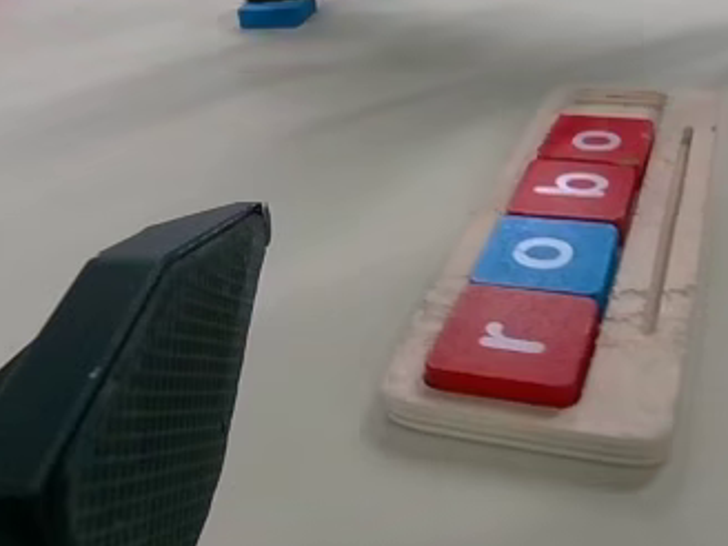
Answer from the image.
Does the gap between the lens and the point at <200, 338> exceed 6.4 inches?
No.
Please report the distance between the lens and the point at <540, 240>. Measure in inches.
That's 8.5 inches.
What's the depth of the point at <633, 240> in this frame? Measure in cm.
About 21.8 centimeters from the camera.
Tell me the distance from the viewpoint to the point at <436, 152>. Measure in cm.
It's 29.8 centimeters away.
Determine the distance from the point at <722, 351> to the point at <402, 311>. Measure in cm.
They're about 8.0 centimeters apart.
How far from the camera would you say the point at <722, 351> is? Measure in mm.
195 millimeters from the camera.
